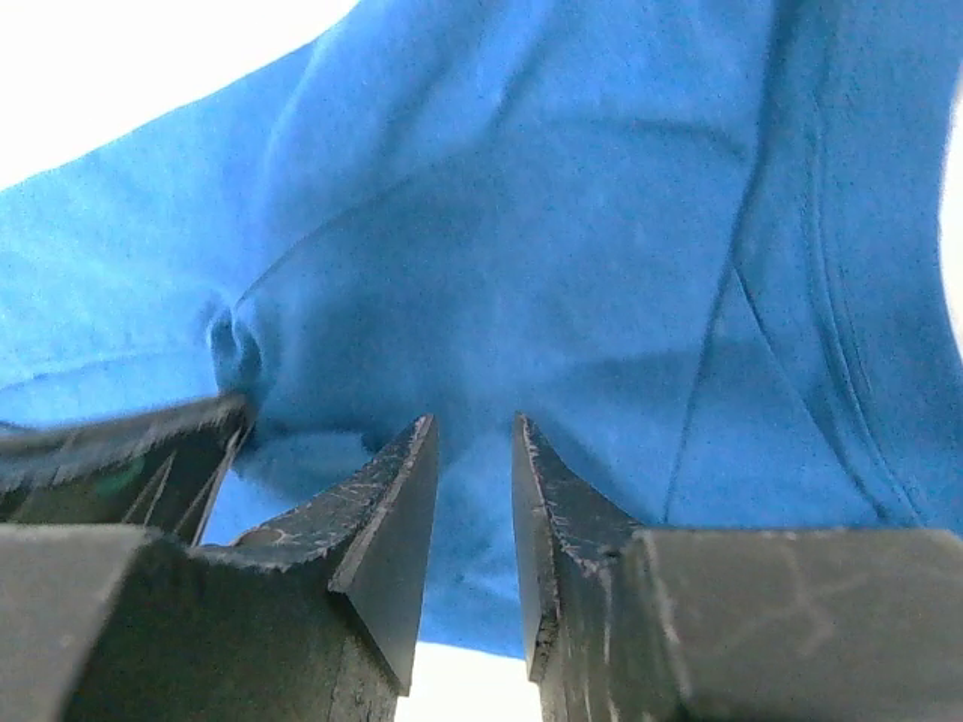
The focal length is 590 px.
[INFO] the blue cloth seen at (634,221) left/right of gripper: Right.
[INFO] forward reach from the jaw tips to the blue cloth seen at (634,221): 5 cm.
